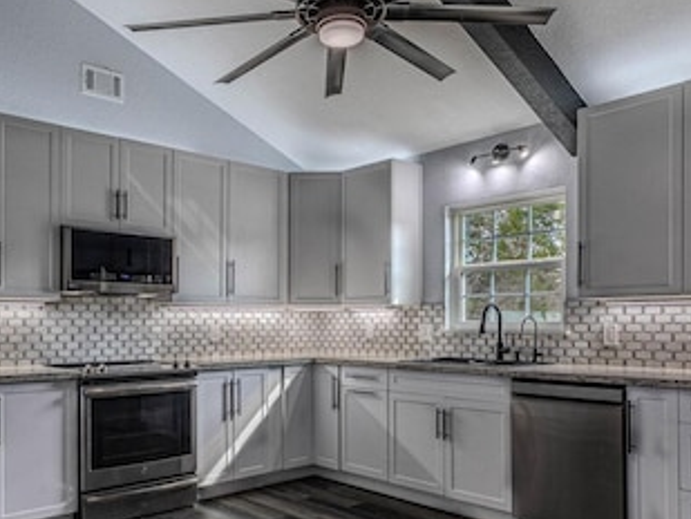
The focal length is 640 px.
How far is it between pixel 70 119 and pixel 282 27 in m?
1.58

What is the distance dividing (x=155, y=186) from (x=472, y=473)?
2.80 m

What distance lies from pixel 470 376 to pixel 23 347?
2.81 meters

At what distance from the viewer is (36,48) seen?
4.32m

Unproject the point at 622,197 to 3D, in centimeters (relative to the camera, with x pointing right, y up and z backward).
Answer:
(154, 32, -378)

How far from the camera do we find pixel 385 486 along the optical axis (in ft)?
14.2

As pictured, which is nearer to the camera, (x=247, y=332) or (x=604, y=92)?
(x=604, y=92)

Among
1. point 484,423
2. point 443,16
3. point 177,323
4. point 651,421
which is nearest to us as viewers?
point 443,16

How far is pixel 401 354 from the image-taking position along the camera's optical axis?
517 cm

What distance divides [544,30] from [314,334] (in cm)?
307

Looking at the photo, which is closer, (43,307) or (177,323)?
(43,307)

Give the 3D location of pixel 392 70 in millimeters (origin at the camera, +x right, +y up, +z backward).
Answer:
(289, 1220, -4402)

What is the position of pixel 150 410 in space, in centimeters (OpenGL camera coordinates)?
(-122, -95, -386)

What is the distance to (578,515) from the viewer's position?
335 cm

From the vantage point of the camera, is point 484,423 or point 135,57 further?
point 135,57

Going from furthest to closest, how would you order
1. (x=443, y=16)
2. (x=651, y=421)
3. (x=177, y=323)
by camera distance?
(x=177, y=323) → (x=651, y=421) → (x=443, y=16)

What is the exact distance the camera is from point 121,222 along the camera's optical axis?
4.22m

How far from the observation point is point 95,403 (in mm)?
3600

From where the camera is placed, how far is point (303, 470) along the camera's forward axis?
4.80m

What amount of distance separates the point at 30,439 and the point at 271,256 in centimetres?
234

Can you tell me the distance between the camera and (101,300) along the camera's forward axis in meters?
4.35

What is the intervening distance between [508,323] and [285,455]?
187 cm

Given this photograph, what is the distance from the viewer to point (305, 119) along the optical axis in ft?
17.1
